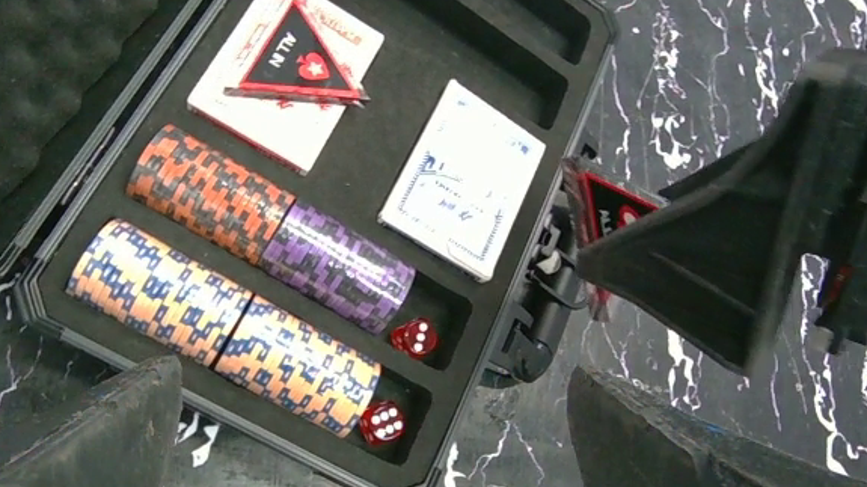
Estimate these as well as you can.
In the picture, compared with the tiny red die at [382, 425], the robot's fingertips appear higher.
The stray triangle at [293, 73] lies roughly 8 inches from the fingertips.
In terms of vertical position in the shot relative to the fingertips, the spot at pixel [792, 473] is further down.
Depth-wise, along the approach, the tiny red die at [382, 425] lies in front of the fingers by 3 inches.
